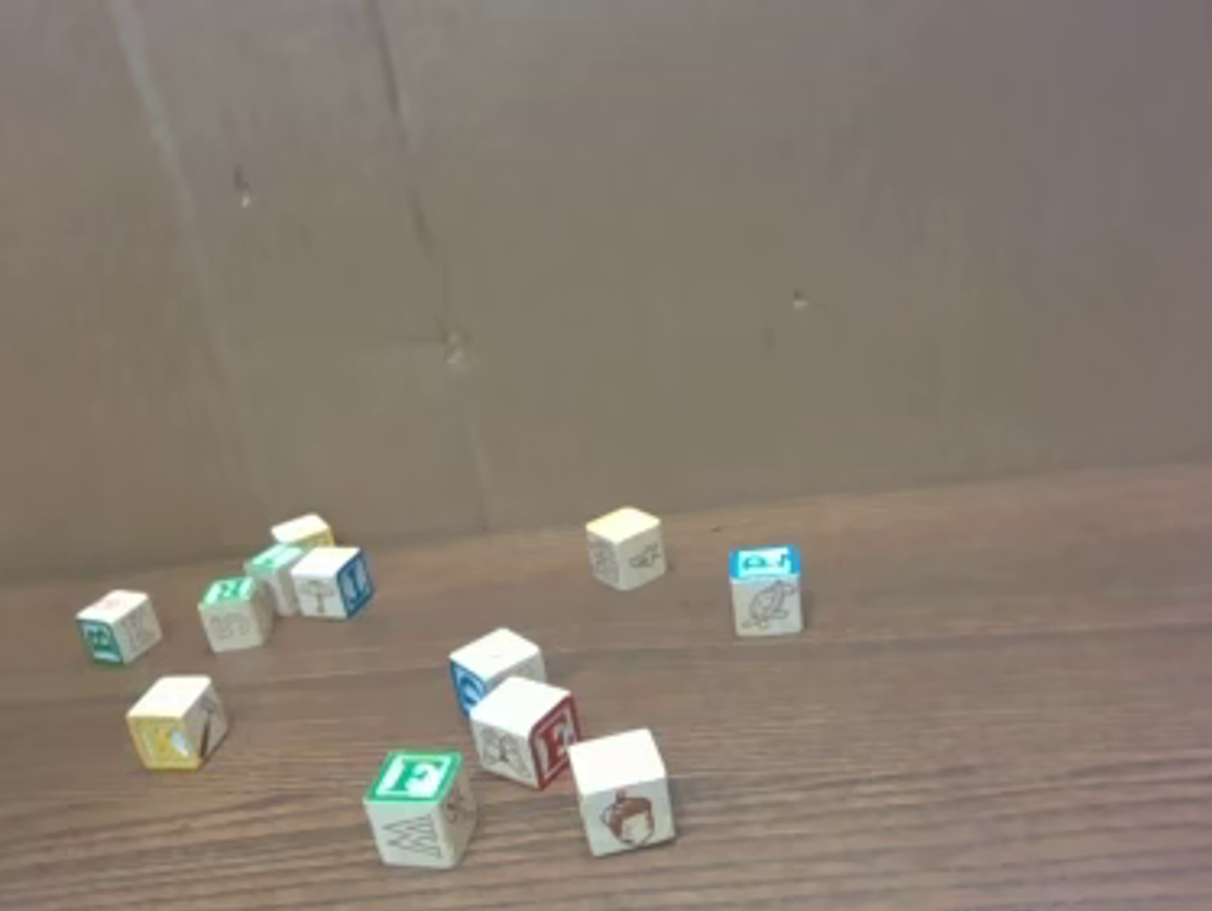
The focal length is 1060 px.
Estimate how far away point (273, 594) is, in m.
0.600
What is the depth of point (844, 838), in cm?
35.9
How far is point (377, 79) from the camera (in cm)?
55.1
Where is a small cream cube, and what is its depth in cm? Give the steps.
Location: (623, 536)
Endpoints: (619, 509), (632, 589)
Size in the image = sqrt((632 - 619)**2 + (589 - 509)**2) = 81 px
Real size ~ 4.2 cm
Depth = focal length * real size / size in the image = 1060 * 4.2 / 81 = 55.0 cm
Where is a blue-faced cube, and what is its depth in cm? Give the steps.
Location: (759, 565)
Endpoints: (766, 549), (766, 633)
Size in the image = 633 - 549 = 84 px
Real size ~ 3.8 cm
Depth = focal length * real size / size in the image = 1060 * 3.8 / 84 = 48.0 cm
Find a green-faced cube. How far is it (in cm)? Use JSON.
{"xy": [234, 601], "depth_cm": 57.0}
